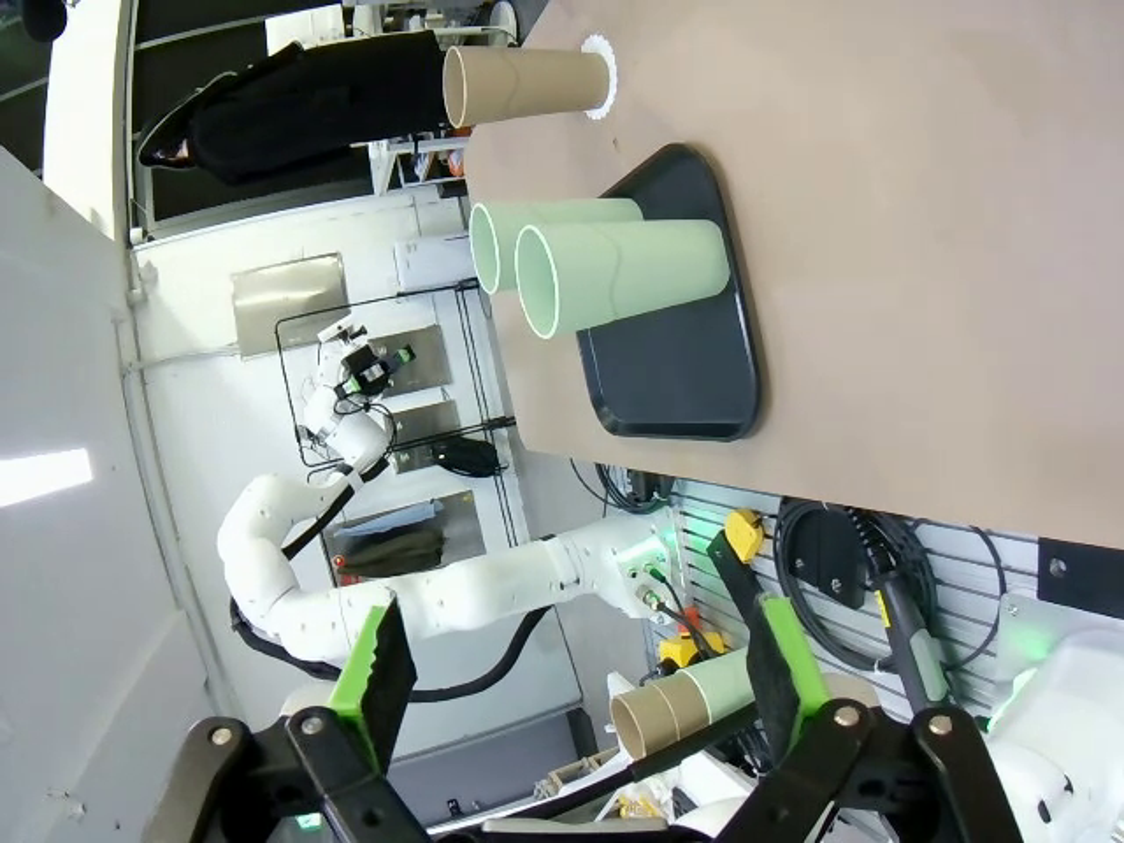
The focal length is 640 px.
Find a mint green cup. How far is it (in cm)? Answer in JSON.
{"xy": [583, 273], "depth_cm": 43.7}
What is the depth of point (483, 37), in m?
2.68
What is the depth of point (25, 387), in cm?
206.1
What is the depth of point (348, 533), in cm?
403.2
